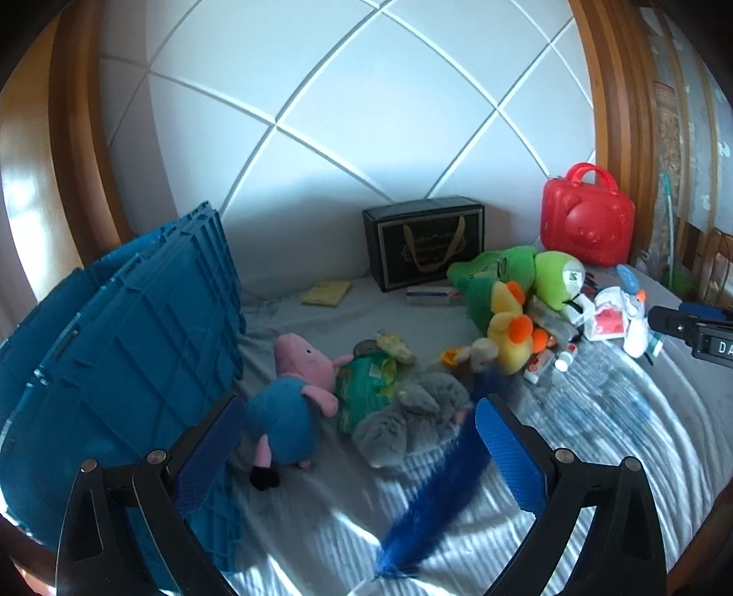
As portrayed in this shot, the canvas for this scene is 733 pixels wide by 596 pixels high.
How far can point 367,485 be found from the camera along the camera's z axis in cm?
30.4

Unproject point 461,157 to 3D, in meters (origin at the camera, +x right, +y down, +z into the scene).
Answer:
(0.271, -0.421, 0.648)

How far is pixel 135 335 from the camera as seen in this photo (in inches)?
6.38

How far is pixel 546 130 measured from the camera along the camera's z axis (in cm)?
61.6

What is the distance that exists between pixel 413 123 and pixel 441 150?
104 millimetres

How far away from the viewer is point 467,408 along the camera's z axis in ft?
1.073

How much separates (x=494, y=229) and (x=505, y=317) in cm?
51.0

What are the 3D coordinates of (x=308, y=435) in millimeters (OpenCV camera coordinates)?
(-67, 153, 328)

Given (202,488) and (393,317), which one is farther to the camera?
(393,317)

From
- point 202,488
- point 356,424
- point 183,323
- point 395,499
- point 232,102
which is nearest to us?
point 202,488

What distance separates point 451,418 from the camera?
31.6 cm

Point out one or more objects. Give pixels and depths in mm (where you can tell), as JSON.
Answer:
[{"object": "blue crate", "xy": [114, 366]}, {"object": "pink-and-blue pig plush", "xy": [293, 394], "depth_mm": 339}, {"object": "blue feather duster", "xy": [435, 494], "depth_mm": 273}, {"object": "grey plush", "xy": [407, 421], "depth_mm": 298}]

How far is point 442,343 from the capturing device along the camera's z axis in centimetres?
50.1

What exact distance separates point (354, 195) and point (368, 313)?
30.1cm

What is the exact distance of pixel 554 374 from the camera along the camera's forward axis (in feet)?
1.267

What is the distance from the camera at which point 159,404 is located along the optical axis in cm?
16.8

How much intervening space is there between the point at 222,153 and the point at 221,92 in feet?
0.535

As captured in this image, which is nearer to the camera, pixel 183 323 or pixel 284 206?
pixel 183 323
